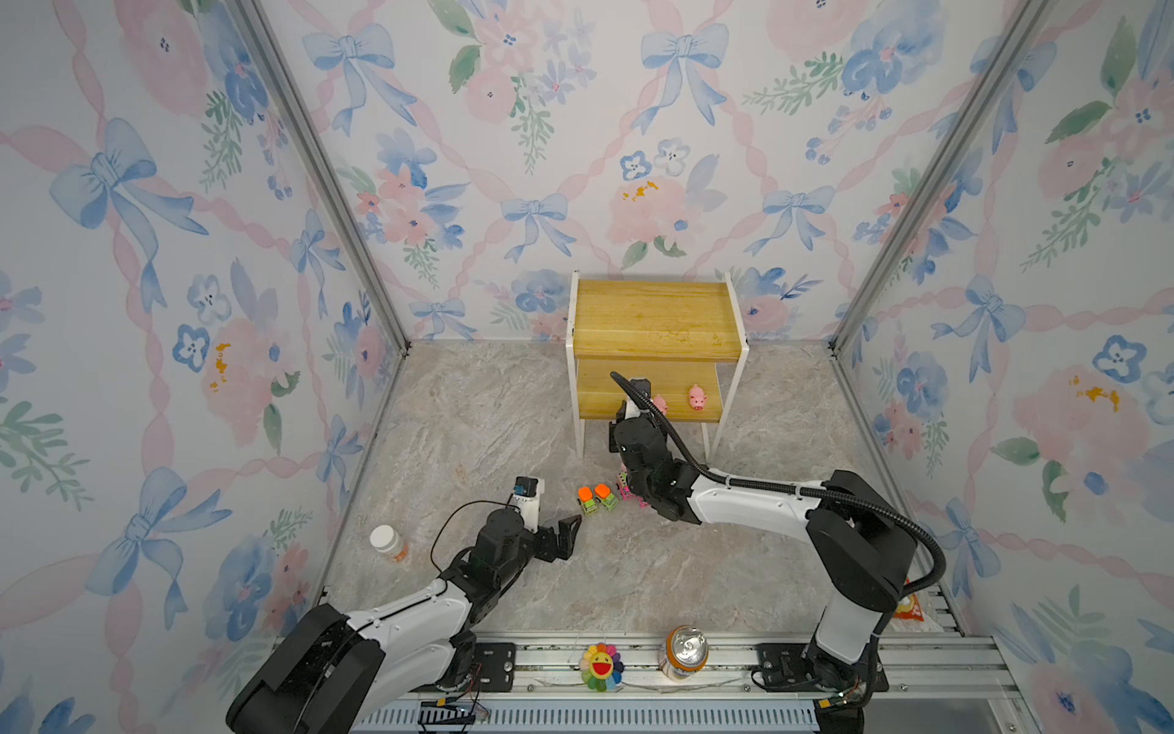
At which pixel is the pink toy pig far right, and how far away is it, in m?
(697, 396), 0.882 m
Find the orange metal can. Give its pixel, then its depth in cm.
(685, 649), 67.7 cm
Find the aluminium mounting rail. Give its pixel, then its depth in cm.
(565, 682), 74.7 cm
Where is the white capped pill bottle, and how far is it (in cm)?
(385, 538), 81.9 cm
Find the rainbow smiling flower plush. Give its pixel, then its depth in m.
(602, 666), 0.751 m
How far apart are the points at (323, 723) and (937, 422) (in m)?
1.076
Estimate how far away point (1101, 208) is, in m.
0.613
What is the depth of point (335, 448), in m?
0.959
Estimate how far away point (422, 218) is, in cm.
98.0
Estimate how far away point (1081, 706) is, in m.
0.646
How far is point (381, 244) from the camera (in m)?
1.025
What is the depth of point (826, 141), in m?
0.865
